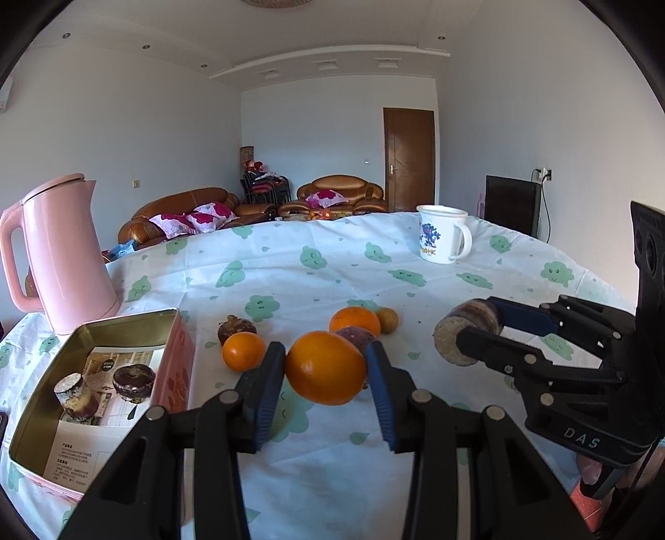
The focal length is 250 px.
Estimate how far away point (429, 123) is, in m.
3.426
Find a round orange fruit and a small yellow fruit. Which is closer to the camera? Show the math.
Round orange fruit: at (326, 370), depth ≈ 10.5 cm
Small yellow fruit: at (389, 317), depth ≈ 24.9 cm
Depths: 10.5 < 24.9
Closer: round orange fruit
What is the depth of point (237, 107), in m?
3.686
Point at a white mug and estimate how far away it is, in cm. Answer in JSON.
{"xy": [444, 229], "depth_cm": 39.8}
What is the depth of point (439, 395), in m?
0.172
